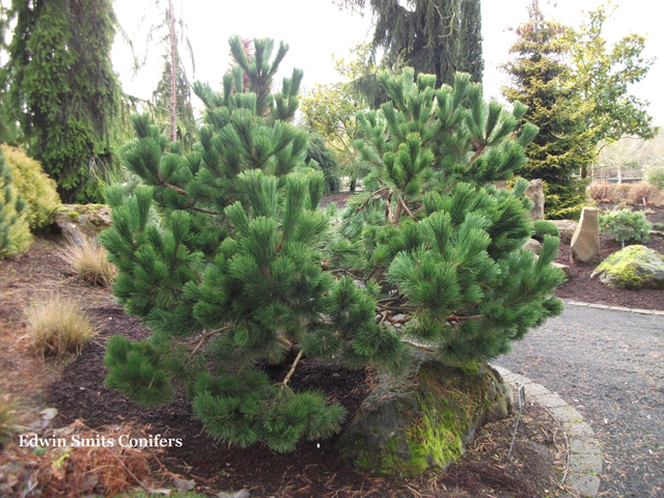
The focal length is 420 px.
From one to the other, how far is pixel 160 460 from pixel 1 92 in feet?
21.2

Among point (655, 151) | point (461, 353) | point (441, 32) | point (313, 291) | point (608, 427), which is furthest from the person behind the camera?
point (655, 151)

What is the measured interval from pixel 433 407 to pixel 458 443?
0.23 m

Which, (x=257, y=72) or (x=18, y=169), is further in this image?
(x=18, y=169)

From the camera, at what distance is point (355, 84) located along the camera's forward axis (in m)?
11.3

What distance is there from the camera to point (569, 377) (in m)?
3.72

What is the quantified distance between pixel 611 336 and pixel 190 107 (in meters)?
8.03

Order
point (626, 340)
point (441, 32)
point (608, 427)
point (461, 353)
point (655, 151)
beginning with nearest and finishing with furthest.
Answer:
1. point (461, 353)
2. point (608, 427)
3. point (626, 340)
4. point (441, 32)
5. point (655, 151)

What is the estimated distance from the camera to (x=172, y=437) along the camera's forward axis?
7.77 ft

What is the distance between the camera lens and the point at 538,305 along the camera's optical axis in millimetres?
1988

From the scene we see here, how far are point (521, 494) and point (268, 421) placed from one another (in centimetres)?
134

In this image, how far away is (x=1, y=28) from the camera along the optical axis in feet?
20.0

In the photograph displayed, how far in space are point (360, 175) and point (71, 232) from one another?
12.7 ft

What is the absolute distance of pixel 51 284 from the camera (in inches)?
156

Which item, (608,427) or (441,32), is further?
(441,32)

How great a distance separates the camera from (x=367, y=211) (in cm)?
284

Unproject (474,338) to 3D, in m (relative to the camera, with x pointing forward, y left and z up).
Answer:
(2.08, -0.71, -0.44)

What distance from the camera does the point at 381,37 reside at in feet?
37.2

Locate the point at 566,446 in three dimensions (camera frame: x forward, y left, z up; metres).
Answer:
(2.58, -1.44, -1.21)

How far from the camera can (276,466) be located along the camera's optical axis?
86.4 inches

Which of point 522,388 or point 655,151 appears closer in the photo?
point 522,388

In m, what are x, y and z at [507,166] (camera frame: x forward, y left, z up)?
(2.41, -1.00, 0.47)

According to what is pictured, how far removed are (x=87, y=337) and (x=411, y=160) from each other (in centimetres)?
257
